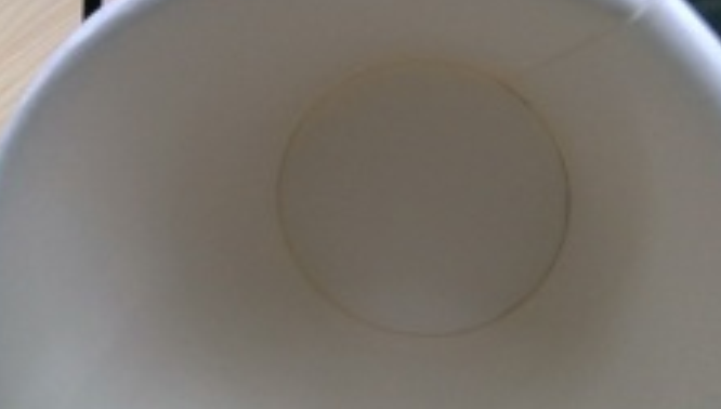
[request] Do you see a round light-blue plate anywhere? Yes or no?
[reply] No.
